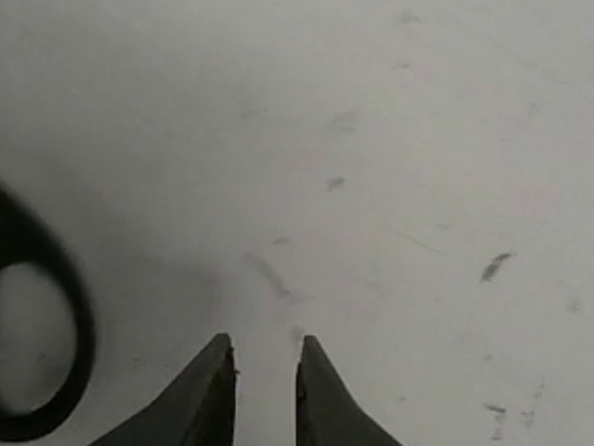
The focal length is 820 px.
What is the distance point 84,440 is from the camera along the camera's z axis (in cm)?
19.9

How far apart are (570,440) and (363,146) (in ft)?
0.398

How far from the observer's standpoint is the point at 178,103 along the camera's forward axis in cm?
17.2

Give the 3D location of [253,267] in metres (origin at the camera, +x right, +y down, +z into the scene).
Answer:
(-0.010, 0.011, 0.192)

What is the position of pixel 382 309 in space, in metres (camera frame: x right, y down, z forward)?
(0.022, 0.022, 0.206)

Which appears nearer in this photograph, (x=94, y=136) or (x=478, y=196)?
(x=94, y=136)

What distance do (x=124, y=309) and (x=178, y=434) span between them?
0.314 feet

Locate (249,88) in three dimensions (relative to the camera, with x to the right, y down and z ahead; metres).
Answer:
(-0.010, -0.028, 0.174)

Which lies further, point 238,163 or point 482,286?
point 482,286

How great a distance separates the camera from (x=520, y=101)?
0.192 m

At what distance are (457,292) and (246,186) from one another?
0.211 feet

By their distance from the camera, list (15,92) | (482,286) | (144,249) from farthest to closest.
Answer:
1. (482,286)
2. (144,249)
3. (15,92)

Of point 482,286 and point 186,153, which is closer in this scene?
point 186,153

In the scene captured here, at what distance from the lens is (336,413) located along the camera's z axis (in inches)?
4.10

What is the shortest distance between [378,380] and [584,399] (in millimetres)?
68

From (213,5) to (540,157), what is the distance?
0.288 ft

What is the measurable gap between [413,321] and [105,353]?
78 millimetres

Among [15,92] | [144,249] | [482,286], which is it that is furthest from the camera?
[482,286]

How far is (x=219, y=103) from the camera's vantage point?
0.570 feet

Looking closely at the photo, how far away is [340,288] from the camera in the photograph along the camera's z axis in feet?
0.657

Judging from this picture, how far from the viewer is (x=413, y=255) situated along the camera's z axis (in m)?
0.201

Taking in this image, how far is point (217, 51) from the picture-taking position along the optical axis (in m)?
0.169

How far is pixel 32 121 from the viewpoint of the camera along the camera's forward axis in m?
0.165
